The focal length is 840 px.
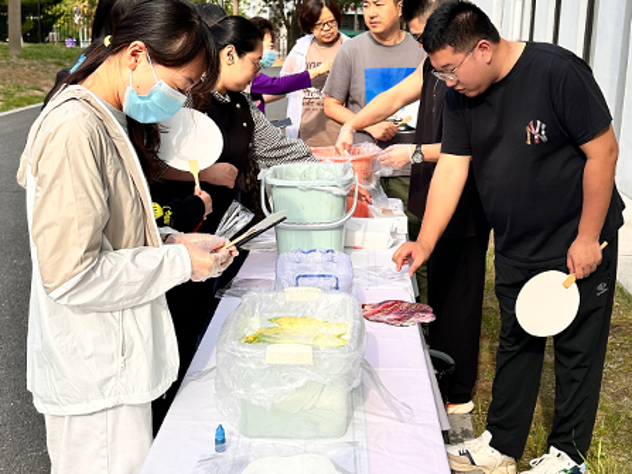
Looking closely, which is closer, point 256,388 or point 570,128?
point 256,388

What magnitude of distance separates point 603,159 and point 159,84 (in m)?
1.48

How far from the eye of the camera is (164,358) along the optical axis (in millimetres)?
2218

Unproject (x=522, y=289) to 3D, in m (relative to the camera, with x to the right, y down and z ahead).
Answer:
(0.69, 0.17, 2.80)

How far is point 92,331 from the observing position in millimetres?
2062

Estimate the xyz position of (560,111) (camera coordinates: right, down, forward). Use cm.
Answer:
(80, -41, 272)

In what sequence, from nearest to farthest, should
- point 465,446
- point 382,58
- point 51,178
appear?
point 51,178 < point 465,446 < point 382,58

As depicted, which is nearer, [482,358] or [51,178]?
[51,178]

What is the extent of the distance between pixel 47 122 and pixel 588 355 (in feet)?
6.70

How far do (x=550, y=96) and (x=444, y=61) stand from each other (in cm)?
37

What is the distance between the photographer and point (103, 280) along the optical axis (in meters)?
1.95

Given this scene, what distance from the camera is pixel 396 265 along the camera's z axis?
10.4 feet

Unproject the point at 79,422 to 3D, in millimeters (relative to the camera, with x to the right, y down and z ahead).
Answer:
(-595, 466, 2139)

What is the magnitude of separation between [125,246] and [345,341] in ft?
1.94

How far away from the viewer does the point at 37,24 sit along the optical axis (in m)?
37.8

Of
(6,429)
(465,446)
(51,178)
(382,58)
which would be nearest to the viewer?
(51,178)

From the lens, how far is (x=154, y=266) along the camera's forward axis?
2.04 metres

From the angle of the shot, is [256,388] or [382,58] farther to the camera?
[382,58]

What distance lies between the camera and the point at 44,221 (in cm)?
186

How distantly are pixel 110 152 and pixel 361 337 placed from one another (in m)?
0.76

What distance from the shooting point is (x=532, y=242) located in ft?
9.71

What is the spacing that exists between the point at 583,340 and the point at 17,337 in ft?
11.5

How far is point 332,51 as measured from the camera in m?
6.28
